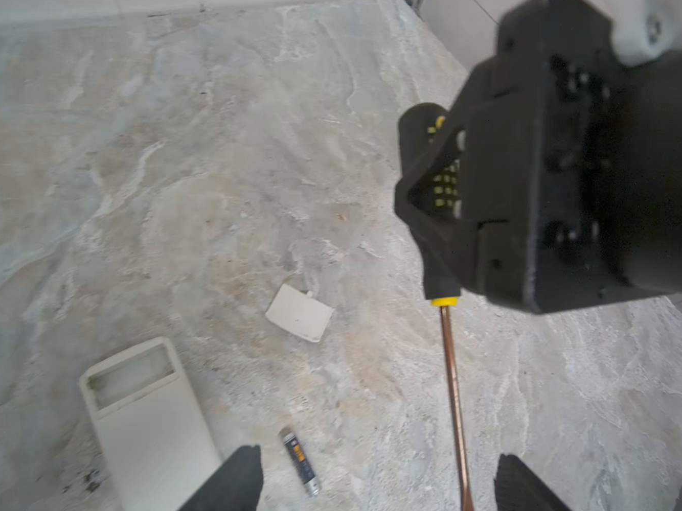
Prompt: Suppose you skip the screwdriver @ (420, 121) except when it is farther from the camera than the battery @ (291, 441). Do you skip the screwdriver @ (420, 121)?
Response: yes

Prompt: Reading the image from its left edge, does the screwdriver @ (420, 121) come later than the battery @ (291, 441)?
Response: yes

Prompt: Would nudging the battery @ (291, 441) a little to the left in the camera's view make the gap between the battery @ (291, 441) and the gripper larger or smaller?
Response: larger

